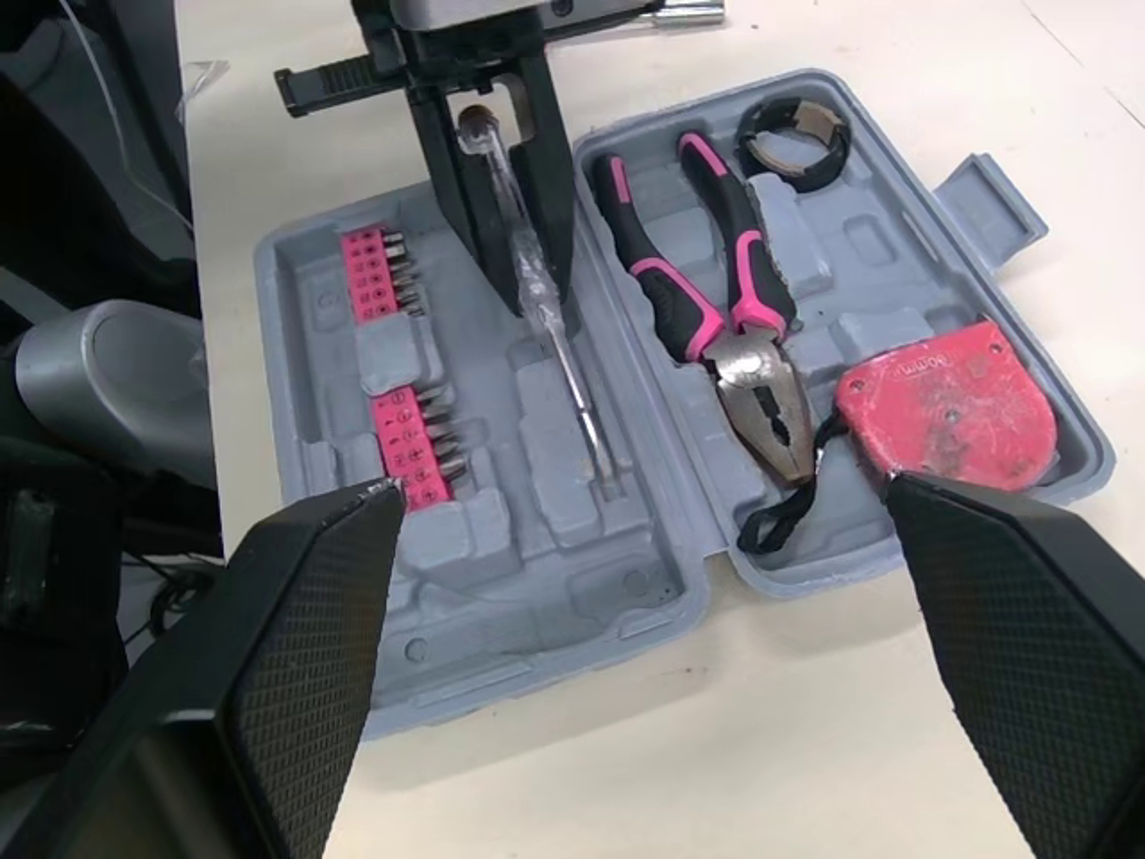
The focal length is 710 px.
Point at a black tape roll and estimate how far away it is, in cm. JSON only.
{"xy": [798, 140], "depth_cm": 29.0}
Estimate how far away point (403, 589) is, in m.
0.22
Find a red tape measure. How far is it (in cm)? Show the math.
Position in the image: (940, 405)
Opposite edges: (864, 449), (1043, 392)
Span in pixels = sqrt((1043 - 864)**2 + (449 - 392)**2) = 188 px
True span ~ 5.6 cm
Depth = focal length * true span / span in pixels = 710 * 5.6 / 188 = 21.1 cm
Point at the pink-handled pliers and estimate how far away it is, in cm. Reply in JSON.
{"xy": [709, 305], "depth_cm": 24.1}
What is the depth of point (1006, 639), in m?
0.07
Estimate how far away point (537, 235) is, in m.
0.23
